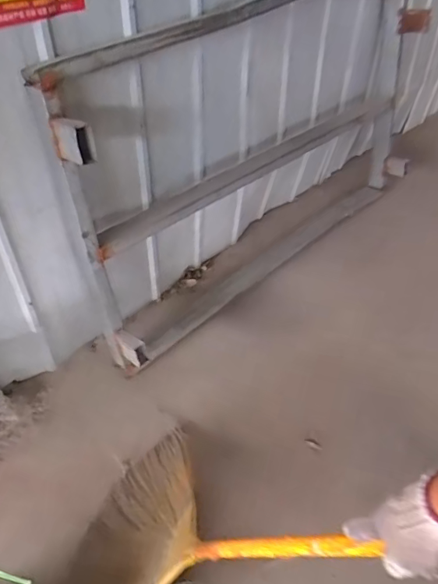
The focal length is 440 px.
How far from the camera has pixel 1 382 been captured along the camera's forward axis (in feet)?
4.363

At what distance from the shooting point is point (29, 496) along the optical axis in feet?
3.866

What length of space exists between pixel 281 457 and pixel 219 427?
0.189 meters

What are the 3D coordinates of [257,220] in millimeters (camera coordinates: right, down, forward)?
(194, -366, 2251)

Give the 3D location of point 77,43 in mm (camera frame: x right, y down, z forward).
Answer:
(-342, -601, 1025)

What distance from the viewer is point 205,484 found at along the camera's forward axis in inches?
45.36

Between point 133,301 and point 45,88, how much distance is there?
1067 mm

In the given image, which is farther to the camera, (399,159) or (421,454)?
(399,159)

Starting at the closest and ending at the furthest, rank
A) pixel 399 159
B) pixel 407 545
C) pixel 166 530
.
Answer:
1. pixel 407 545
2. pixel 166 530
3. pixel 399 159

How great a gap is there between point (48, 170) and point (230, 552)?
91.0 centimetres

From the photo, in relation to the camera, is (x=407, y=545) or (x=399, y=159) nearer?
(x=407, y=545)

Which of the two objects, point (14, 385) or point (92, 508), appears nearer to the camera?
point (92, 508)

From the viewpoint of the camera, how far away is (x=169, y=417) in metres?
1.303

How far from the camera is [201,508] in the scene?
1120 mm

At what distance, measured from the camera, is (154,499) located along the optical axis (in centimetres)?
112.9

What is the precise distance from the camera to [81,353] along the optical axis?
1473 mm

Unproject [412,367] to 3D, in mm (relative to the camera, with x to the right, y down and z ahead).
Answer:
(575, 224, 1350)

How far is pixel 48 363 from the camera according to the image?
1391mm

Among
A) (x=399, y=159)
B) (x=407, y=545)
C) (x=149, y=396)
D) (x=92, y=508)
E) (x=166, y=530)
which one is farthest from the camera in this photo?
(x=399, y=159)

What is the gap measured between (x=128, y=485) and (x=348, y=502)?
1.892ft

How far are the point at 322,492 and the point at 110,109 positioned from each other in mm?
1141

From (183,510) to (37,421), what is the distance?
1.823 ft

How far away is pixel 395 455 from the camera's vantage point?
4.048ft
